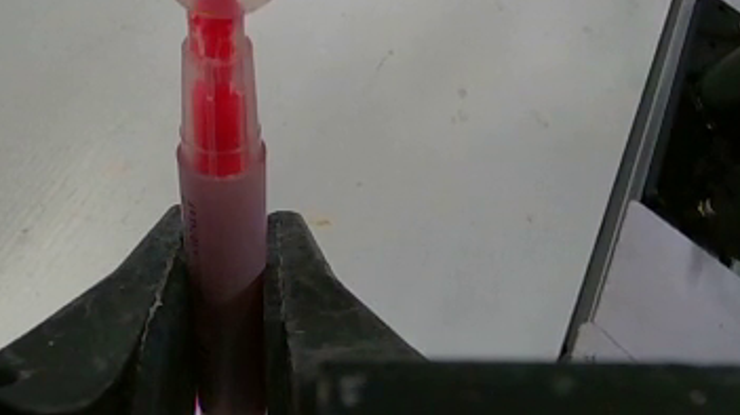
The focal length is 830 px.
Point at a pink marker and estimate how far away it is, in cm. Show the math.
Location: (224, 207)
Edges: (184, 233), (265, 232)
Size in the image = sqrt((265 - 184)^2 + (233 - 232)^2) = 81 px
True size: about 1.1 cm
Depth = focal length * true size / size in the image = 830 * 1.1 / 81 = 11.3 cm
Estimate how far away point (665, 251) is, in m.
0.477
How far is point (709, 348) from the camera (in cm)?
45.9
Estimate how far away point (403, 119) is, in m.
0.459
